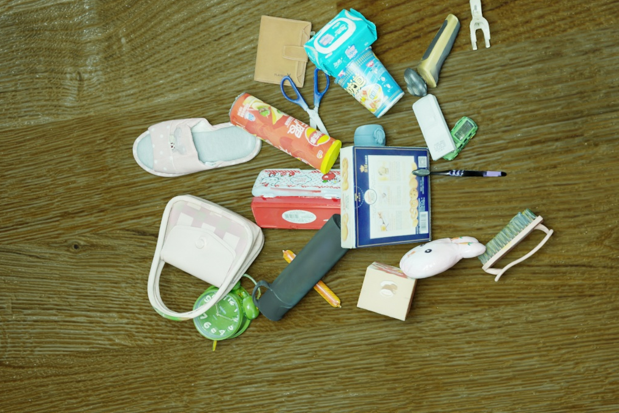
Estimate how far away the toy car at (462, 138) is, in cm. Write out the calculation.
Edge pixels: (473, 121), (442, 157)
True size across the line of sight ≈ 9.2 cm
Size in the image = sqrt((473 - 442)^2 + (157 - 121)^2) = 48 px
Focal length ≈ 560 px
Depth = focal length * true size / size in the image = 560 * 9.2 / 48 = 107.3 cm
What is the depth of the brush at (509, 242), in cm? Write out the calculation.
Edge pixels: (485, 272), (542, 217)
True size across the line of sight ≈ 14.8 cm
Size in the image = sqrt((542 - 485)^2 + (272 - 217)^2) = 79 px
Depth = focal length * true size / size in the image = 560 * 14.8 / 79 = 104.9 cm
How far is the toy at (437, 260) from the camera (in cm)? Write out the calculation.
Edge pixels: (400, 269), (478, 240)
True size across the line of sight ≈ 15.4 cm
Size in the image = sqrt((478 - 400)^2 + (269 - 240)^2) = 83 px
Depth = focal length * true size / size in the image = 560 * 15.4 / 83 = 103.9 cm
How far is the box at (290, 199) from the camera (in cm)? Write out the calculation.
Edge pixels: (252, 199), (340, 199)
True size across the line of sight ≈ 17.6 cm
Size in the image = 340 - 252 = 88 px
Depth = focal length * true size / size in the image = 560 * 17.6 / 88 = 112.0 cm
